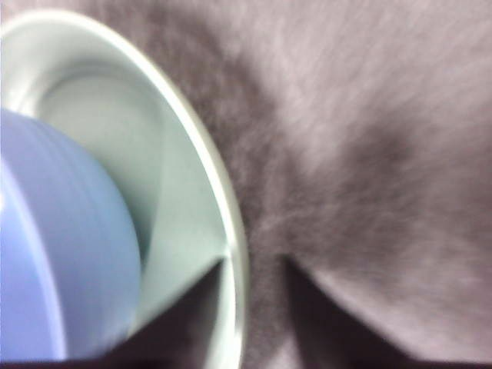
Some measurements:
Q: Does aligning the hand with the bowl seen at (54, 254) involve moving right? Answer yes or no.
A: no
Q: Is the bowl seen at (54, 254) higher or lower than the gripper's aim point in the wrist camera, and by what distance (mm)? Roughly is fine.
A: up by 17
